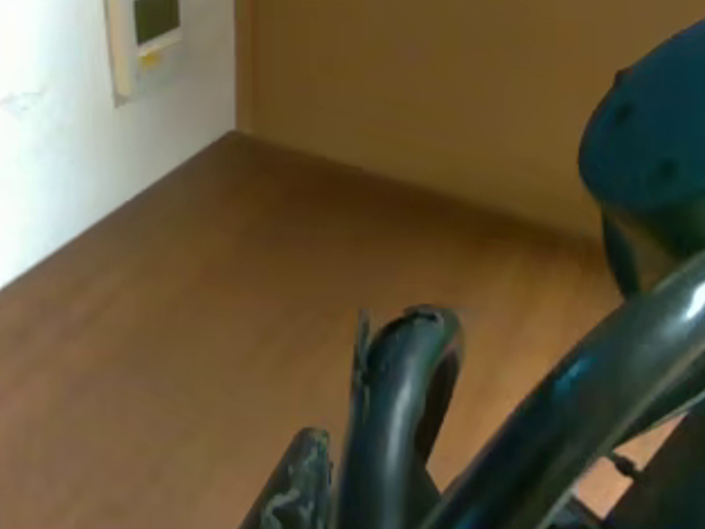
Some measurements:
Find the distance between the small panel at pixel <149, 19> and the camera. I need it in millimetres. Roughly 801mm.
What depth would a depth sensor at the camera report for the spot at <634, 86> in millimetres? Approximately 168mm.
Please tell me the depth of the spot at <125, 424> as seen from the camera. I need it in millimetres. Somewhere near 627mm.
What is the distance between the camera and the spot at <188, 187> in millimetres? It's roughly 930mm from the lens.
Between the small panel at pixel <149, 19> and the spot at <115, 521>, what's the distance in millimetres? My estimate is 526mm.
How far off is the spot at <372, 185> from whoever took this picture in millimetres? 971mm, roughly.
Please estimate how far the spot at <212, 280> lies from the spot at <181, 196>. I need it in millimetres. Best guess: 173mm.
